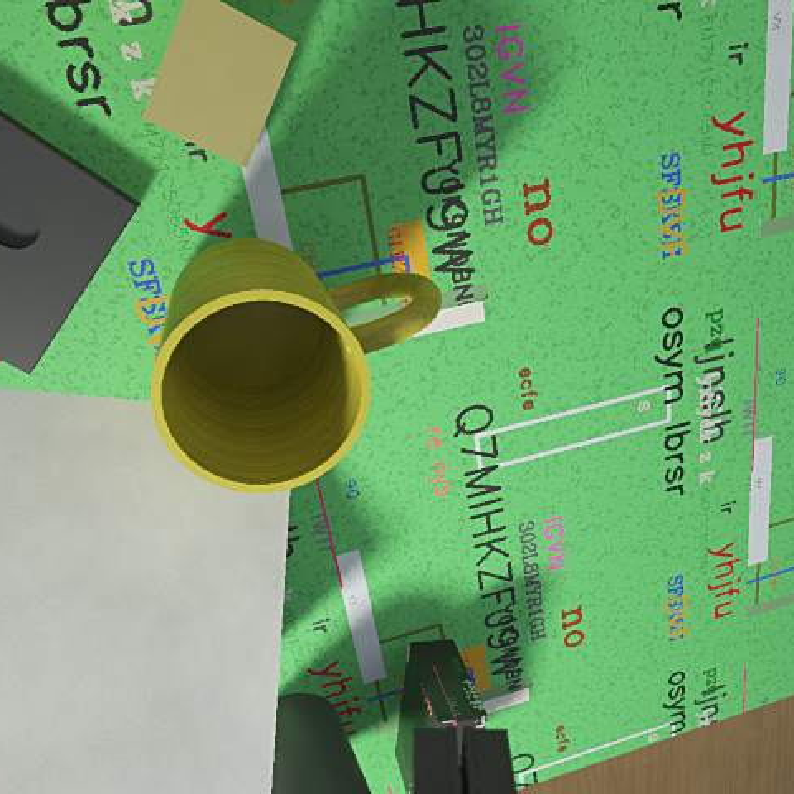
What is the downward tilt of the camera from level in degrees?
65
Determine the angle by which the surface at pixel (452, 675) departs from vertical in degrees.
0
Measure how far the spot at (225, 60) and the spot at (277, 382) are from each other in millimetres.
126
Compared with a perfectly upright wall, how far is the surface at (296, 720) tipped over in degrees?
8
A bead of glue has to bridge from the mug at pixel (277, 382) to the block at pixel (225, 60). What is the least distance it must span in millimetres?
28
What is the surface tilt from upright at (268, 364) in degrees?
90
